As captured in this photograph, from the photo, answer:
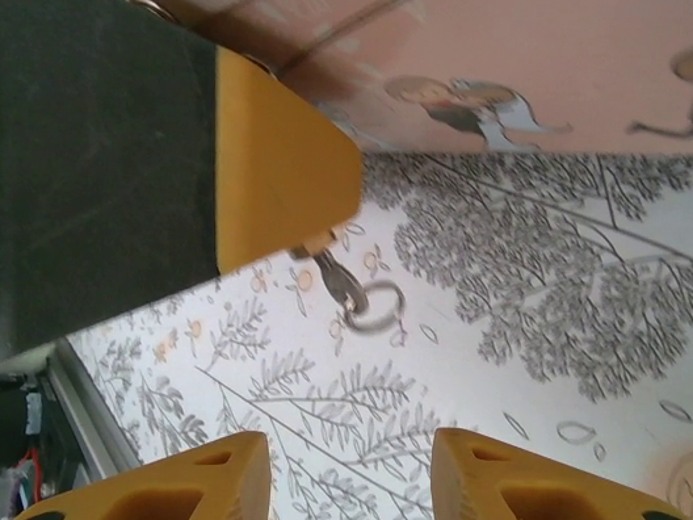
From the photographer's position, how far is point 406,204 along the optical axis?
0.17 metres

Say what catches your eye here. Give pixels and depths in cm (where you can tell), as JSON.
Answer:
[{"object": "wire ring", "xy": [386, 309]}, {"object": "small key", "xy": [344, 282], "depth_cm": 18.7}]

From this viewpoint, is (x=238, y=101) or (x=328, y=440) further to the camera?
(x=328, y=440)

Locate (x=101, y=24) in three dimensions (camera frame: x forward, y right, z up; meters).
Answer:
(0.075, -0.035, 0.034)

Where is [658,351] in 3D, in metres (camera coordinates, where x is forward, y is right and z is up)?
(0.110, 0.067, -0.020)

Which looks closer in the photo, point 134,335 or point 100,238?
point 100,238

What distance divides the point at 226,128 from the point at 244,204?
1.2 centimetres

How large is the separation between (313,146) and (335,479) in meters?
0.13

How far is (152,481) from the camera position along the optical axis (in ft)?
0.23

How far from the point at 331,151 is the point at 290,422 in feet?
0.42

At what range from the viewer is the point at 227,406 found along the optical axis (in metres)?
0.23

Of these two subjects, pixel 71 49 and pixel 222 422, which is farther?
pixel 222 422

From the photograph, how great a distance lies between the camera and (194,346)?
0.26 meters

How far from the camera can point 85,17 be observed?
2.91 inches

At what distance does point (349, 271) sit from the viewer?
0.19 metres

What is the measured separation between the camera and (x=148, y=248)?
79 millimetres

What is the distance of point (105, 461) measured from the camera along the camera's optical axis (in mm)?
328

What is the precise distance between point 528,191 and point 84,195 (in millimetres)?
108
